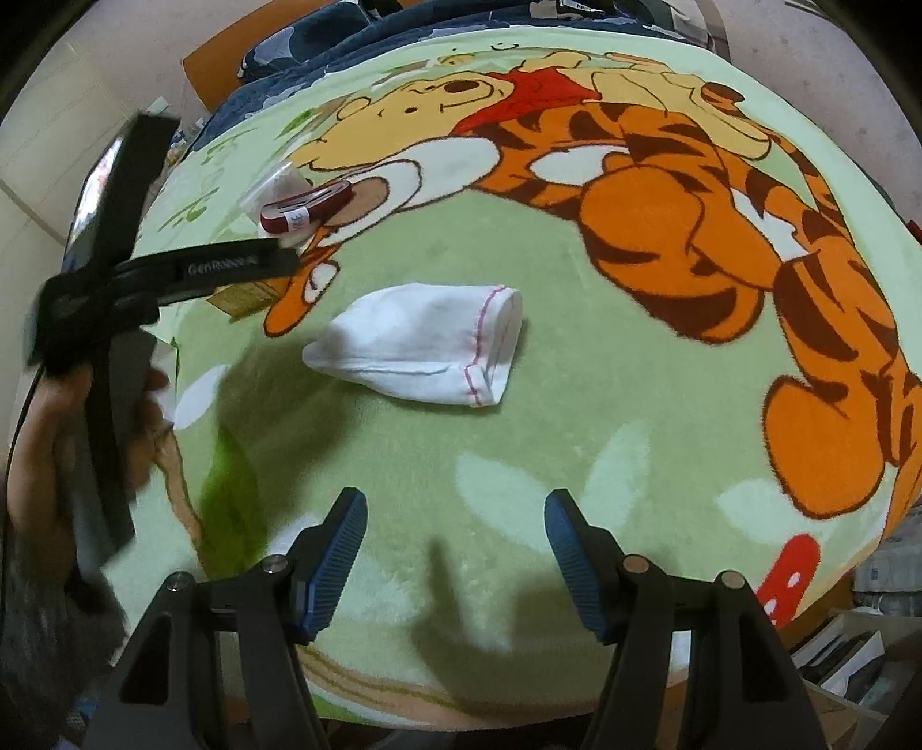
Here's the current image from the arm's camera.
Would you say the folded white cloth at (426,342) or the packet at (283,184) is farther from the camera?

The packet.

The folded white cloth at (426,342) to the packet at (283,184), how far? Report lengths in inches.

11.6 inches.

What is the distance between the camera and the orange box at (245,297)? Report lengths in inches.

11.3 inches.

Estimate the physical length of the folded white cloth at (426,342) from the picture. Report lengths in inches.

4.7 inches.

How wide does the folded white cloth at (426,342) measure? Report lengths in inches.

2.7 inches.

